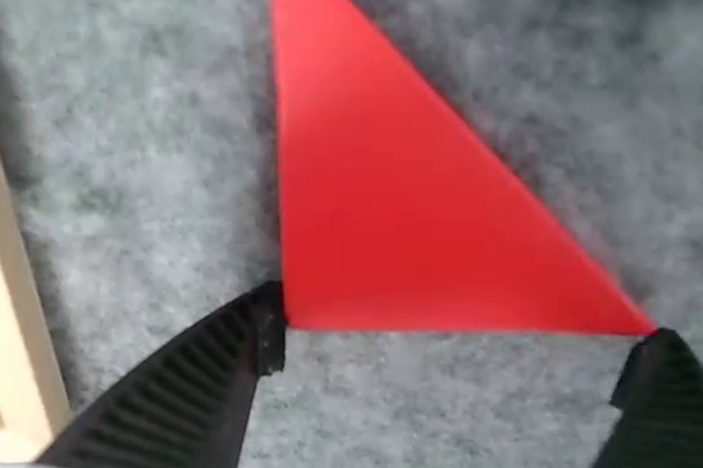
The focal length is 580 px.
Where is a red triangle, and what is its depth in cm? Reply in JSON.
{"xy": [411, 232], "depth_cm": 9.9}
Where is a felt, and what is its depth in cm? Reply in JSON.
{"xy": [115, 15], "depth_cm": 9.5}
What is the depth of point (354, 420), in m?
0.130
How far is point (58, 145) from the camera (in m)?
0.105
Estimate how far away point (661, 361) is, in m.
0.099
